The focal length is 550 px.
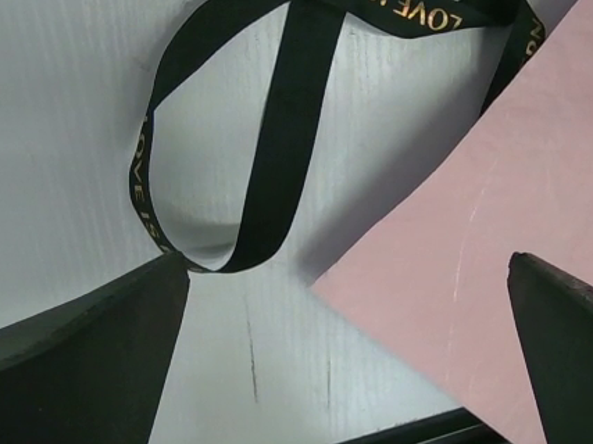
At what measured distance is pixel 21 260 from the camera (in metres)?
0.220

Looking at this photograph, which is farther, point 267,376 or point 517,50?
point 267,376

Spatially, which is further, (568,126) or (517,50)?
(568,126)

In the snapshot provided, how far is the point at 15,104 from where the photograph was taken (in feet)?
0.653

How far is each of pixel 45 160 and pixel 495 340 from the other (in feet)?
0.828

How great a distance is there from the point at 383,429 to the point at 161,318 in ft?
0.763

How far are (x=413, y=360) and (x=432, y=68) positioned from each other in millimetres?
159

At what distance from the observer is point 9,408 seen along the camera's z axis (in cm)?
7.6

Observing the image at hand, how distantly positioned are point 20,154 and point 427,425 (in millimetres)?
273

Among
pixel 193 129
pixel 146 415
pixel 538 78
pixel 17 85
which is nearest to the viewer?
pixel 146 415

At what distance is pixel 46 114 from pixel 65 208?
38 millimetres

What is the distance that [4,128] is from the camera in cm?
20.1

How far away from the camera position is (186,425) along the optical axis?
27.4cm

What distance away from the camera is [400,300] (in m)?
0.270

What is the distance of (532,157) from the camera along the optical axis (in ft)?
0.849

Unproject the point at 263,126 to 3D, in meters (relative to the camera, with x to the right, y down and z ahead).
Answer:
(-0.016, -0.042, 0.228)

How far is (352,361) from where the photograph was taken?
29.1cm

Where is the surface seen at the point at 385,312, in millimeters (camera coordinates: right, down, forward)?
(45, 46, 271)

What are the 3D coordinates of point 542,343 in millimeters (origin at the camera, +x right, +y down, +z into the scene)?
(55, 27, 114)

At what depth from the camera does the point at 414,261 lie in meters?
0.263

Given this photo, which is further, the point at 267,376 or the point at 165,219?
the point at 267,376

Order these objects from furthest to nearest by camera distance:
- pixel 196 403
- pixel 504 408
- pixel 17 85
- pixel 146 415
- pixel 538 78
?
pixel 504 408, pixel 196 403, pixel 538 78, pixel 17 85, pixel 146 415

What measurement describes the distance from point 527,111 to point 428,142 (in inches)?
2.02
